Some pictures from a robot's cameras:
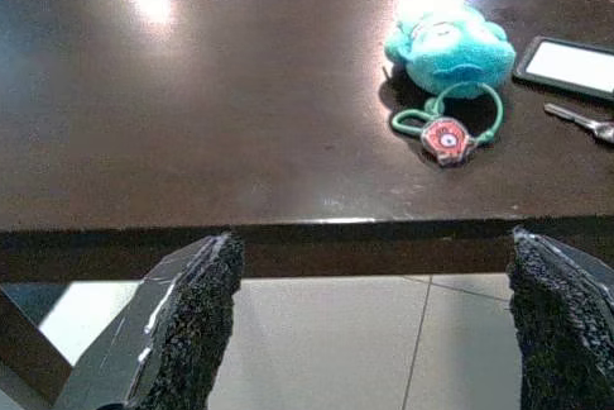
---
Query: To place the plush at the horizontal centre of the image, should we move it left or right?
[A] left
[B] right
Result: A
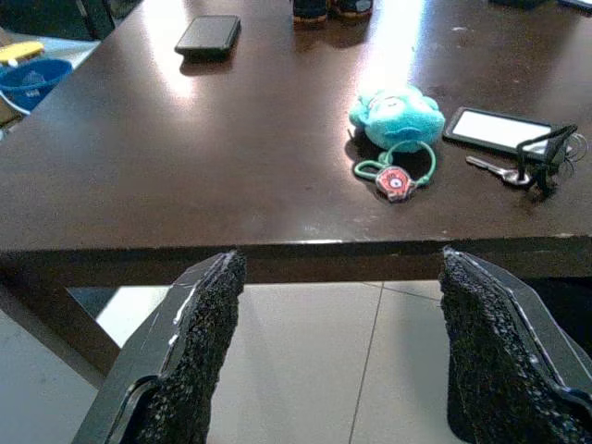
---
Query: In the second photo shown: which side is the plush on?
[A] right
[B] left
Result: A
